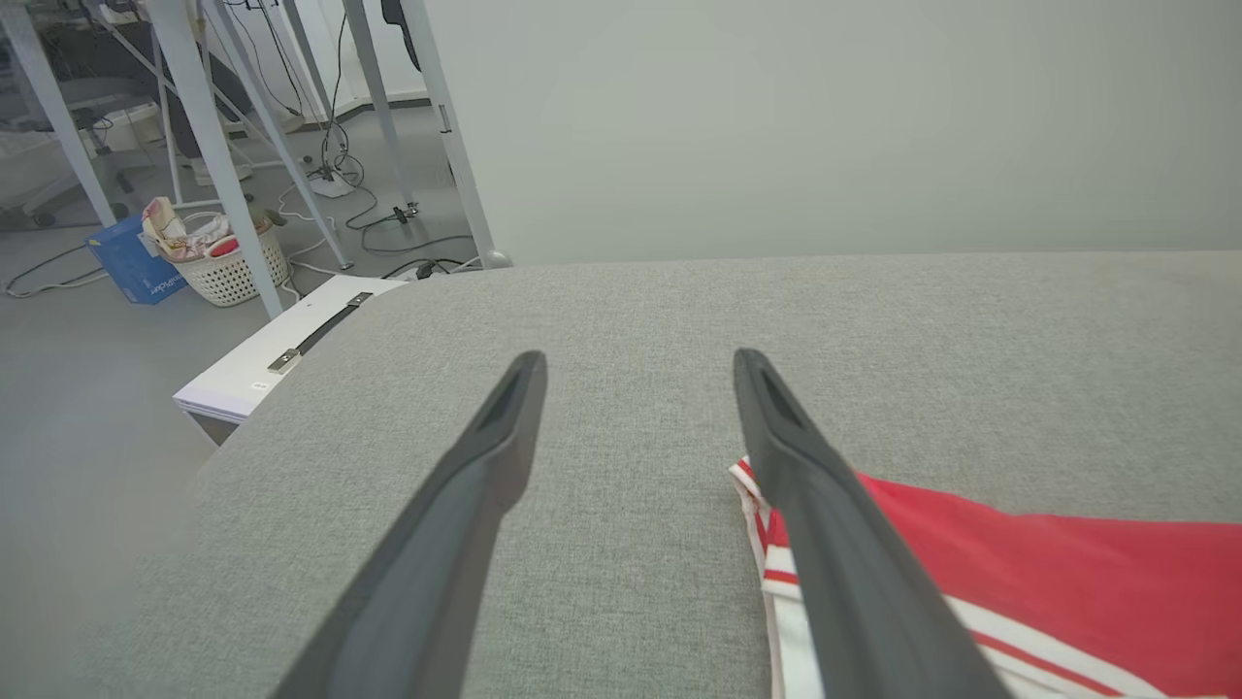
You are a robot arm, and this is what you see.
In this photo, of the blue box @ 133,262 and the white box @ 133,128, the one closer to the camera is the blue box.
